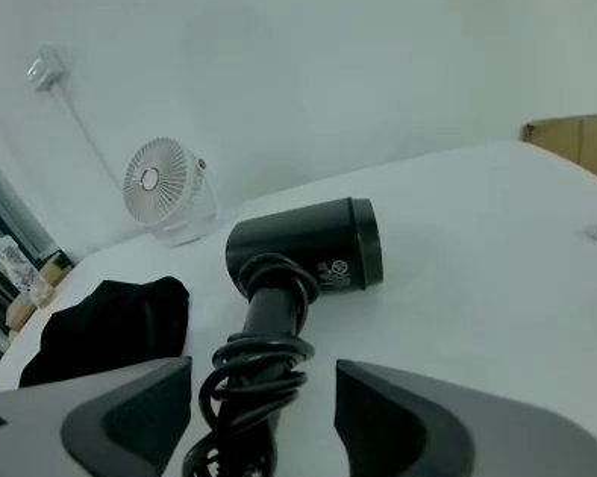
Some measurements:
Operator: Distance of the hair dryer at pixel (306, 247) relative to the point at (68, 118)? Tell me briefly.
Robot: ~67cm
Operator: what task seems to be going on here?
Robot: the gripper looks like it's lining up to grab the hair dryer by its handle.
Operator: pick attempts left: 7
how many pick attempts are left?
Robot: there are 7 pick attempts left.
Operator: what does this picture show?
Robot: a black hair dryer with its cord wrapped around the handle sits between two gripper fingers on a white table, with a small white fan and some black fabric nearby.
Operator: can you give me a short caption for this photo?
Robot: a gripper reaching for a black hair dryer on a white table.
